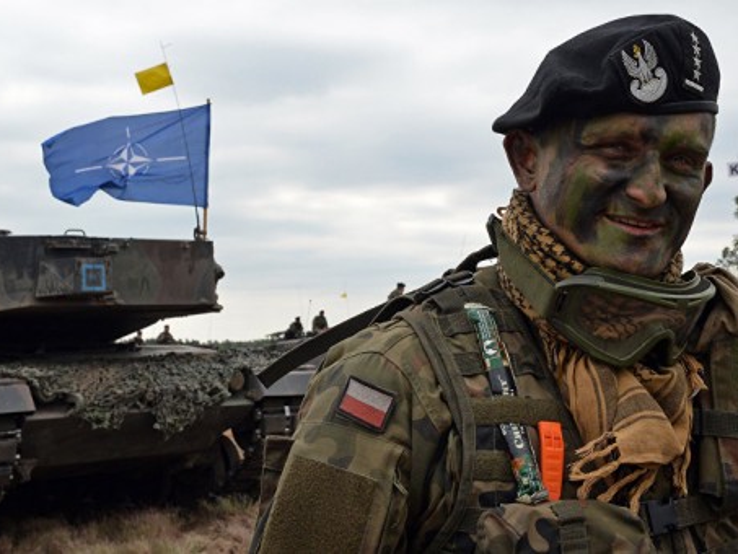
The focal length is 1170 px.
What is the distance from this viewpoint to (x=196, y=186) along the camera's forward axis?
11.2 meters

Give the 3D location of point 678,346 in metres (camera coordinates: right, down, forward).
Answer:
(0.53, 0.12, 2.04)

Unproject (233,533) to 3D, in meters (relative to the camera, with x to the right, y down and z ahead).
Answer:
(-1.02, 1.93, 8.79)

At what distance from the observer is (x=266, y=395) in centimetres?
937

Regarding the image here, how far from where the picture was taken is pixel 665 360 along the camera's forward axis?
2.04 meters

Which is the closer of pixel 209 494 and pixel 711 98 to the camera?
pixel 711 98

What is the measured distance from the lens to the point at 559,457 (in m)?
1.87

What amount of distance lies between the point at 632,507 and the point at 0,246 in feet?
25.6

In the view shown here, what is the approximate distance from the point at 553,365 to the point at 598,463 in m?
0.19

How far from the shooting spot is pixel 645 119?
6.44ft

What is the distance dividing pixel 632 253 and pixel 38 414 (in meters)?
6.75

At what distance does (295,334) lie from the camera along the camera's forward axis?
14.8 meters

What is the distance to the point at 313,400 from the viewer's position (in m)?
1.90

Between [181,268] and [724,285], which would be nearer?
[724,285]

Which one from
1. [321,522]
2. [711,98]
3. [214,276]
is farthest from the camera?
[214,276]

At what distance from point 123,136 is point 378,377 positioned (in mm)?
9992

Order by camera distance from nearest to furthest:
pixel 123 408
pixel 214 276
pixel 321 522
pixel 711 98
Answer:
pixel 321 522 → pixel 711 98 → pixel 123 408 → pixel 214 276

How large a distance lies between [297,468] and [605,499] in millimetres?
497

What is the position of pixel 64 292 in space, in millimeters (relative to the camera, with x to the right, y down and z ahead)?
(-2348, 120, 8950)

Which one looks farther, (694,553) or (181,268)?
(181,268)

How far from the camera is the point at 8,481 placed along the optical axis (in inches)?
310

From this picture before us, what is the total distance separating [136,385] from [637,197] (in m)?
7.04

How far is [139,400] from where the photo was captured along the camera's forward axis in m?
8.60
